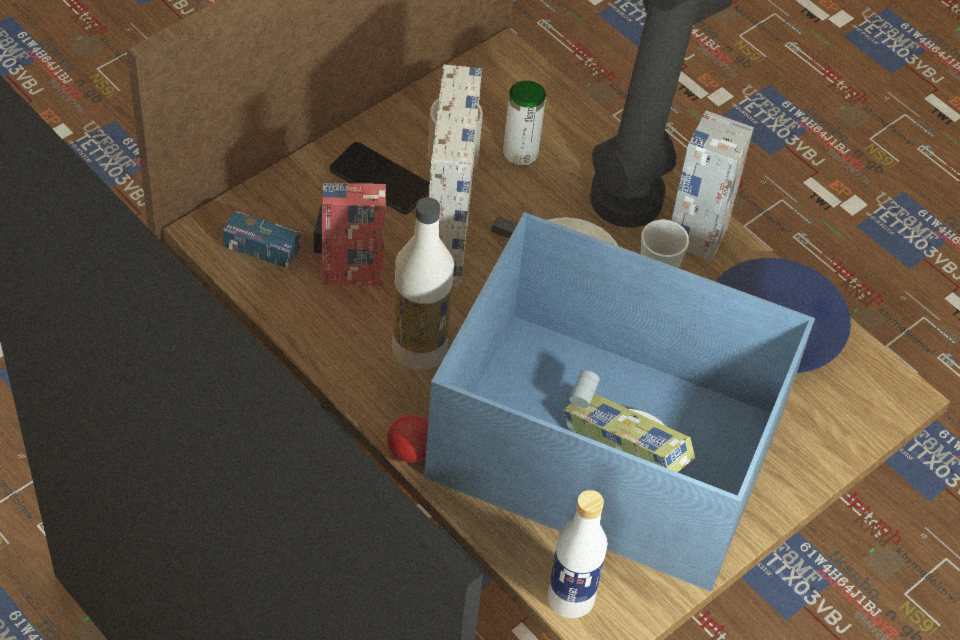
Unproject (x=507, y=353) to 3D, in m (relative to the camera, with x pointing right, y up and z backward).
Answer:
(0.038, -0.046, -2.645)

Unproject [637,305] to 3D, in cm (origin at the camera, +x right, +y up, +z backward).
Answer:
(20.9, 1.9, -255.6)

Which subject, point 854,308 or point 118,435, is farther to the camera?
point 854,308

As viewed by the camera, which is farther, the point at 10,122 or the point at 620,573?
the point at 620,573

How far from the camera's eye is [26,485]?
3305 mm

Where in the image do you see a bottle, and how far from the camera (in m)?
(578, 559), 2.297 m

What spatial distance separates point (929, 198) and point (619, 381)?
1.429m

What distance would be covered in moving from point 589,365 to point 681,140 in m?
1.335

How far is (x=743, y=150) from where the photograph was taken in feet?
8.597

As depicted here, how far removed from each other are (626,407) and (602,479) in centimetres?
26.7

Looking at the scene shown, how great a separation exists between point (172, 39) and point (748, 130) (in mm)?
786

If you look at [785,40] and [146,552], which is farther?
[785,40]

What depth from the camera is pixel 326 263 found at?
266.2 centimetres

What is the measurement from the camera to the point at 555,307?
2.632 metres

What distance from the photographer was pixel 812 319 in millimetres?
2438

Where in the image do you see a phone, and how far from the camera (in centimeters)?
(381, 171), 282.3 centimeters

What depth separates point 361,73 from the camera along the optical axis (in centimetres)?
284.2

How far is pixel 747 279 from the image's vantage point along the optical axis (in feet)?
8.983

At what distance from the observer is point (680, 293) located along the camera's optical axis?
2.501 m
